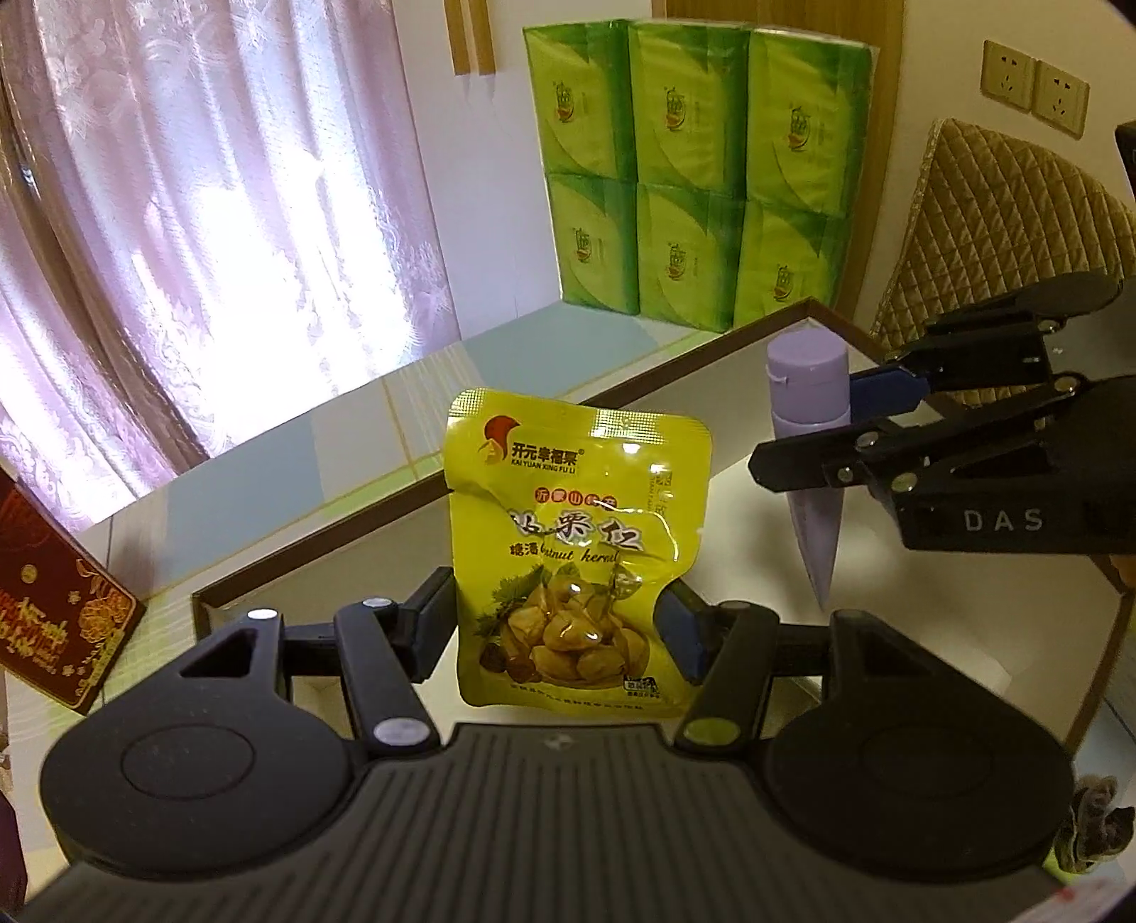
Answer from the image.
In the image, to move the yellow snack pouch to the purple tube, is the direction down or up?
Up

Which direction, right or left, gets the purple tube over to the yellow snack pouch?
Left

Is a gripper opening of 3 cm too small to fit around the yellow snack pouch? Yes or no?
Yes

